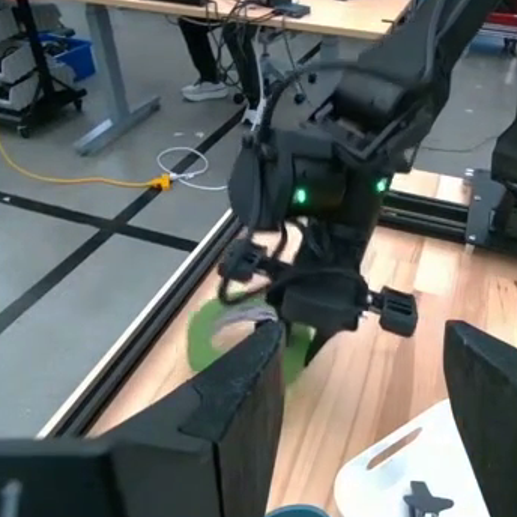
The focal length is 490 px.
Input: so is the green tape roll left of the tool tip or what
Output: Yep
Input: Would the green tape roll remain out ahead of the end effector after it moves 0.1 metres forward?
Output: Yep
